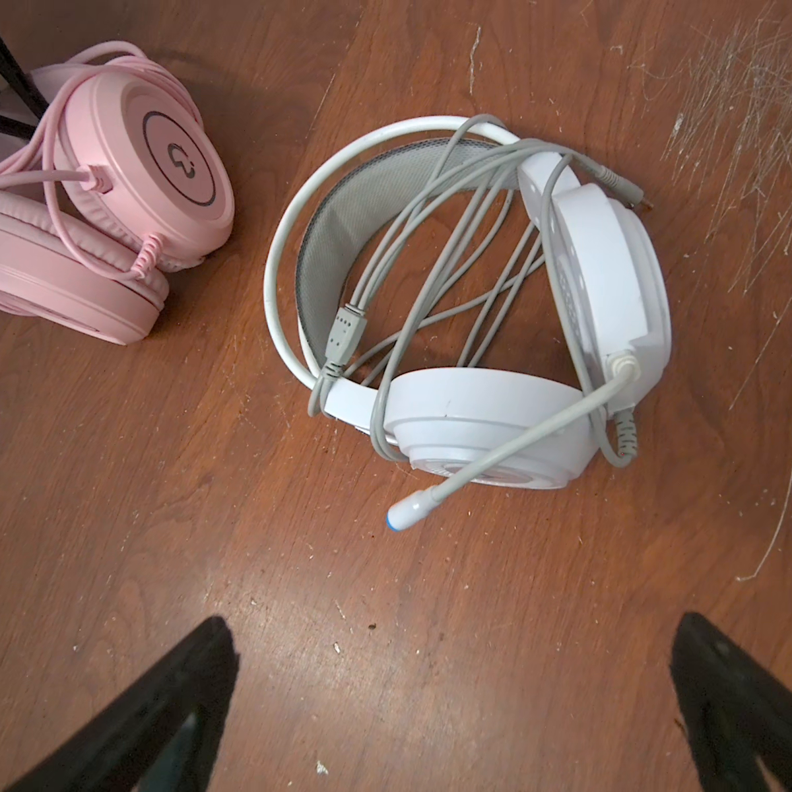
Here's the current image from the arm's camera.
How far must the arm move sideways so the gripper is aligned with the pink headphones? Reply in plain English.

Lining my fingers up with the pink headphones takes a sideways move of 172 mm left.

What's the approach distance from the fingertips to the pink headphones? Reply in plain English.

To be level with the pink headphones, the gripper must still advance 204 mm.

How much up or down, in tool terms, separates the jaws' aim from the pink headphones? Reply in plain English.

The up/down offset of the pink headphones from the tool axis, in the tool frame, is 90 mm up.

